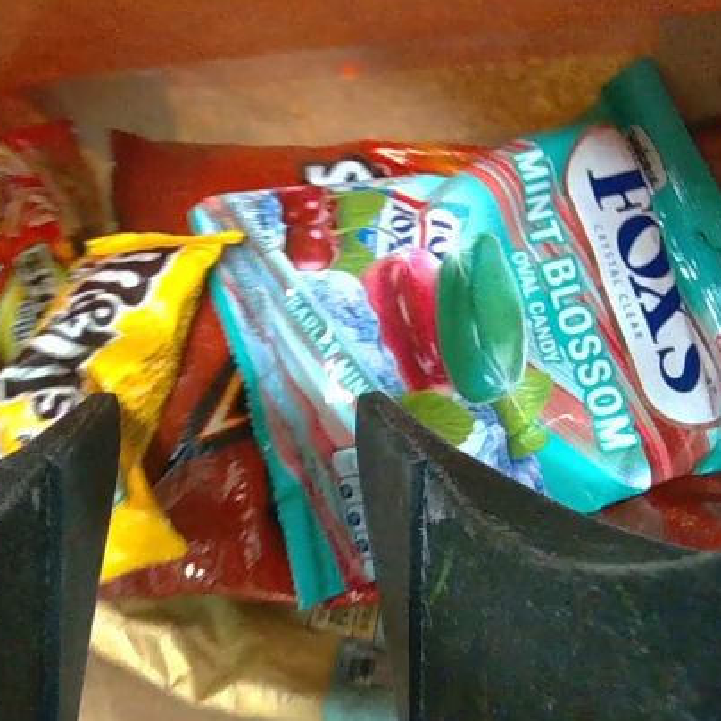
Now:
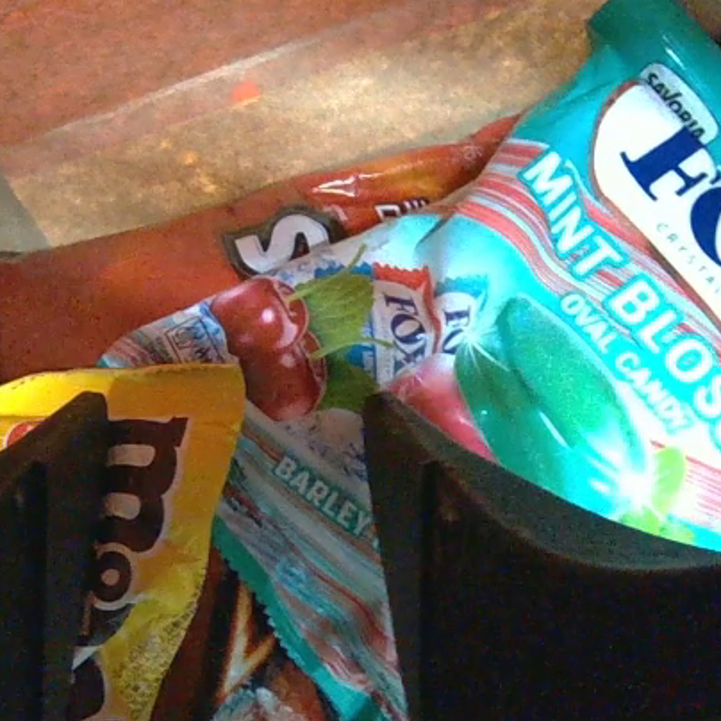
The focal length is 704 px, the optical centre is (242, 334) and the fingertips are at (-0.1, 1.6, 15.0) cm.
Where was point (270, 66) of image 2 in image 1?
[369, 56]
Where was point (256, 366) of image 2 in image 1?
[294, 232]
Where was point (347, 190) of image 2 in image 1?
[397, 157]
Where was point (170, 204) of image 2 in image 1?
[272, 136]
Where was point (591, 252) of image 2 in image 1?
[545, 228]
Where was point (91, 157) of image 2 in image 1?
[230, 89]
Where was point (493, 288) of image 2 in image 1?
[472, 218]
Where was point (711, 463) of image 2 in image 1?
[568, 389]
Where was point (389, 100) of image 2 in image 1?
[448, 105]
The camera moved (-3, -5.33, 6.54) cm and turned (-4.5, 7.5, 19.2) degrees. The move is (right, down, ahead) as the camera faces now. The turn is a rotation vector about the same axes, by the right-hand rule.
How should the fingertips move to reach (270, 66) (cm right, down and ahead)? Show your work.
Match in image 1: (369, 56)
Lens distortion: small
Without the rotation = (369, 56) rotated by (4.5, -7.5, -19.2) degrees = (170, -19)
Disparity in x = 170 − 270 = -100 px
Pixels from centre = 170 − 242 = -72 px
Depth = (focal length × move right − pixels from centre × move ahead) ÷ disparity = (704 × (-3) − (-72) × 6.54) ÷ (-100) = (-2112 − (-470.88)) ÷ (-100) = -1641.12 ÷ (-100) = 16.4 cm
Right of the camera = (x − centre x) × depth ÷ focal length = (270 − 242) × 16.4 ÷ 704 = 0.7 cm
Down from the camera = (y − centre y) × depth ÷ focal length = (66 − 334) × 16.4 ÷ 704 = -6.2 cm
From the fingertips = (right, down, depth) − fingertips = (0.7, -6.2, 16.4) − (-0.1, 1.6, 15.0) = (0.8, -7.8, 1.4) cm
Between the fingers? no
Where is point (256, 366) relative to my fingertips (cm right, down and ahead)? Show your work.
Match in image 1: (294, 232)
Lens distortion: small
Without the rotation = (294, 232) rotated by (4.5, -7.5, -19.2) degrees = (157, 179)
Disparity in y = 179 − 366 = -187 px
Pixels from centre = 179 − 334 = -155 px
Depth = (focal length × move down − pixels from centre × move ahead) ÷ disparity = (704 × (-5.33) − (-155) × 6.54) ÷ (-187) = (-3752.32 − (-1013.7)) ÷ (-187) = -2738.62 ÷ (-187) = 14.6 cm
Right of the camera = (x − centre x) × depth ÷ focal length = (256 − 242) × 14.6 ÷ 704 = 0.3 cm
Down from the camera = (y − centre y) × depth ÷ focal length = (366 − 334) × 14.6 ÷ 704 = 0.7 cm
From the fingertips = (right, down, depth) − fingertips = (0.3, 0.7, 14.6) − (-0.1, 1.6, 15.0) = (0.4, -0.9, -0.4) cm
Between the fingers? maybe
